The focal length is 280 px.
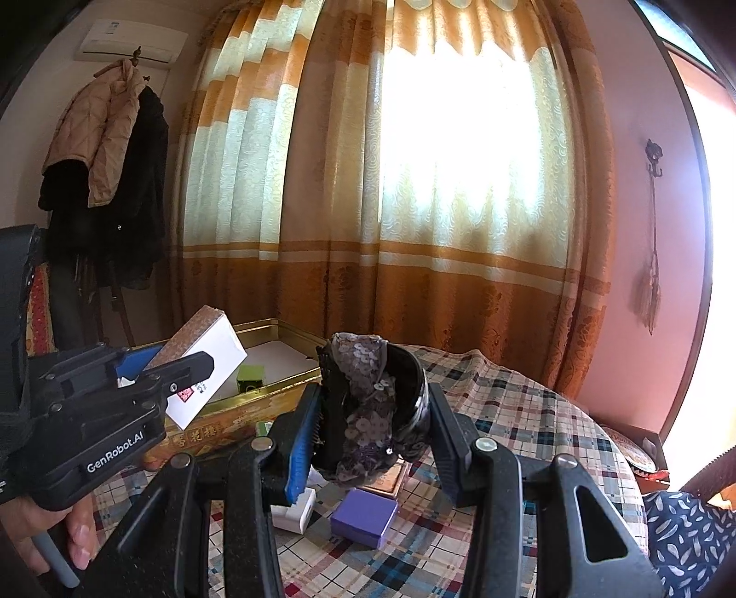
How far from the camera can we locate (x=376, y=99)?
2.262 feet

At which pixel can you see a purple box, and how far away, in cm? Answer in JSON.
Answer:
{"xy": [365, 518], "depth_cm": 16.2}

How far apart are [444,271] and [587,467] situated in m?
0.576

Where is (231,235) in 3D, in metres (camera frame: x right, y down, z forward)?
(-0.587, -0.342, 1.046)

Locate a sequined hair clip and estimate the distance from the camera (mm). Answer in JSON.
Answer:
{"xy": [368, 405], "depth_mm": 99}

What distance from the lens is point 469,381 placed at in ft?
1.293

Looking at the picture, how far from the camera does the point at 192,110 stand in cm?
107.8

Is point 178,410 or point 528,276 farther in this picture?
point 528,276

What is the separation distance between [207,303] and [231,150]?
2.461 feet

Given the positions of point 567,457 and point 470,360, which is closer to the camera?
point 567,457

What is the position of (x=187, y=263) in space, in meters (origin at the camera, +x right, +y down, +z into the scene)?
(-0.962, -0.280, 1.235)

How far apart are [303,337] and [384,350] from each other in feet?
1.095

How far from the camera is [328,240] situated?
850 millimetres

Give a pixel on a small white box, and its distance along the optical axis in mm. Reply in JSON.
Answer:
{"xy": [297, 513], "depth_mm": 157}

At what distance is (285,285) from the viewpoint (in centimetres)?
82.4

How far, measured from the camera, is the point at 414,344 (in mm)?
798

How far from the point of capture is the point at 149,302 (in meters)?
1.379

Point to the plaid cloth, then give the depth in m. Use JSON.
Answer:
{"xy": [529, 414], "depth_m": 0.310}

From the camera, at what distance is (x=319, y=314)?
89.8cm

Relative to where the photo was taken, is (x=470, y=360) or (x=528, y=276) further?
(x=528, y=276)

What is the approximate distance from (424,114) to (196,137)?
4.063 feet
